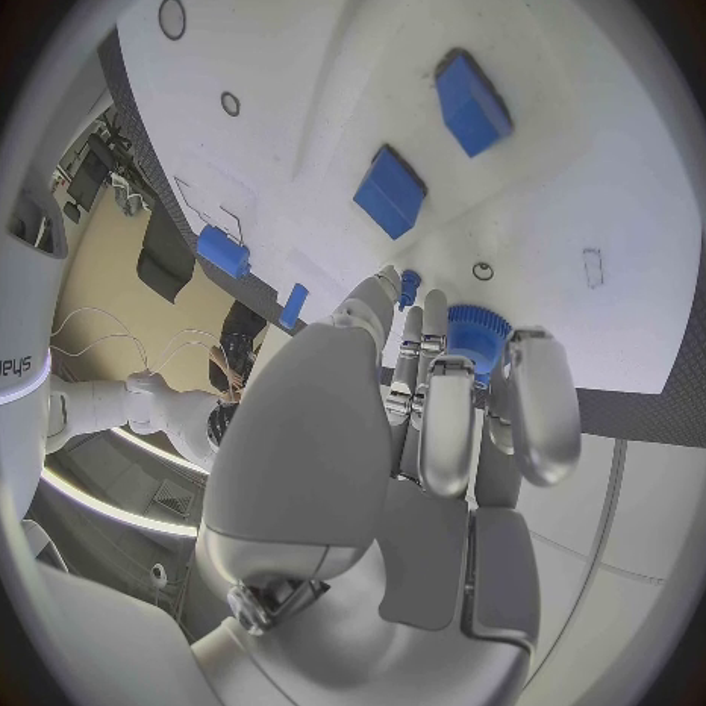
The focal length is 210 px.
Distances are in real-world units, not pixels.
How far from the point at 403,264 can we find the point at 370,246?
21 mm

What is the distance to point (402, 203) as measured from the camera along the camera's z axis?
0.062 metres

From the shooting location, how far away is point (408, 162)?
6.1cm

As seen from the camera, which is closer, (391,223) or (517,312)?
(391,223)

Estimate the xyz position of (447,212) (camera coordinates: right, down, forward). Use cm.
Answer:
(3.7, -4.4, 6.9)

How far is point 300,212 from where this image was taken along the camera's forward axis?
0.121m

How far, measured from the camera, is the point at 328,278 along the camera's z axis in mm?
177

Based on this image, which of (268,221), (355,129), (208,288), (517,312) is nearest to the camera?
(355,129)

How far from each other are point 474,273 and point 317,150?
0.090 m

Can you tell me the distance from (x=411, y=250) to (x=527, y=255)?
0.194ft

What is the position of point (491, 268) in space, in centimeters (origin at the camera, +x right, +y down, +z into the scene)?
(6.6, -3.3, 8.3)

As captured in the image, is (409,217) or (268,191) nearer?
(409,217)

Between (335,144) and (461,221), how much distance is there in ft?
0.199

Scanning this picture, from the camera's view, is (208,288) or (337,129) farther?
(208,288)

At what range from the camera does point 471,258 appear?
8.6 centimetres

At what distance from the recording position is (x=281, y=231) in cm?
15.3

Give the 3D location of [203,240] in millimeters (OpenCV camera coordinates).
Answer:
(-175, -106, 193)

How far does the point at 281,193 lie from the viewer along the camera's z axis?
11.3cm

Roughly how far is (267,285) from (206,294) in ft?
6.496

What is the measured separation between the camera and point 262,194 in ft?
0.399

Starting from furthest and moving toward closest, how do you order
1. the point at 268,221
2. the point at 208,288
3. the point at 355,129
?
the point at 208,288 > the point at 268,221 > the point at 355,129

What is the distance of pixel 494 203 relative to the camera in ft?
0.196

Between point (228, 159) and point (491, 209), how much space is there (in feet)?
0.500
